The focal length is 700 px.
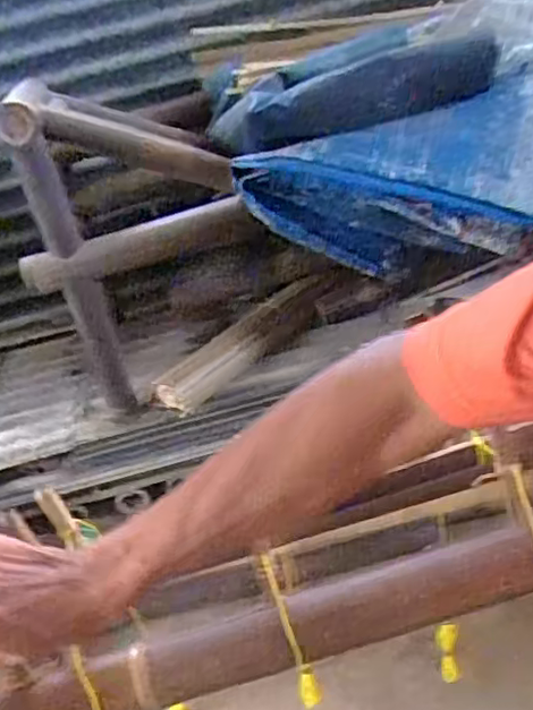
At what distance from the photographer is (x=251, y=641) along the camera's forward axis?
46.7 cm

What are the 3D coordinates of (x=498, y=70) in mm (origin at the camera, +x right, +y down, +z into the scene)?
(449, -537, 1471)

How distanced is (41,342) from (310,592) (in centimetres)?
178.3

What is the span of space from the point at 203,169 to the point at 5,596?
1.317 meters

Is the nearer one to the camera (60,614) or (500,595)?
(60,614)

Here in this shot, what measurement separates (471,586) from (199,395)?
3.613ft

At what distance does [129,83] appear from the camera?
2040mm

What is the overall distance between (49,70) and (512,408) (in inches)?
76.31

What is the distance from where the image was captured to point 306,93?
1396mm

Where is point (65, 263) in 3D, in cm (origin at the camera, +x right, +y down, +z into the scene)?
(-40.0, -17.2, 142.7)

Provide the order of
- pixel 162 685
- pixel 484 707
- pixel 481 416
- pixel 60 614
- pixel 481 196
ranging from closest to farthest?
pixel 481 416
pixel 60 614
pixel 162 685
pixel 484 707
pixel 481 196

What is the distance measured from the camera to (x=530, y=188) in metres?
1.370

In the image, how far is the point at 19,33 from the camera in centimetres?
188.1

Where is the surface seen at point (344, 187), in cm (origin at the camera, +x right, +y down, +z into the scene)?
(14.0, -29.3, 133.4)

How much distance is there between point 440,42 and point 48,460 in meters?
1.184

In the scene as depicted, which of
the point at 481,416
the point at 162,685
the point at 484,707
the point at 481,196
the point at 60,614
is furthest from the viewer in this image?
the point at 481,196

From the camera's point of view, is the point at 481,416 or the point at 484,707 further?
the point at 484,707

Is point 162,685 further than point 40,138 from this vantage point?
No

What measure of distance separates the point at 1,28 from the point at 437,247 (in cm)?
122.7

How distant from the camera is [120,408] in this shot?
4.861ft

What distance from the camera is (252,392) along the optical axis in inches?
61.95

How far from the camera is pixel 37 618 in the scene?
392 mm

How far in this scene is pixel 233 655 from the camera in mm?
464
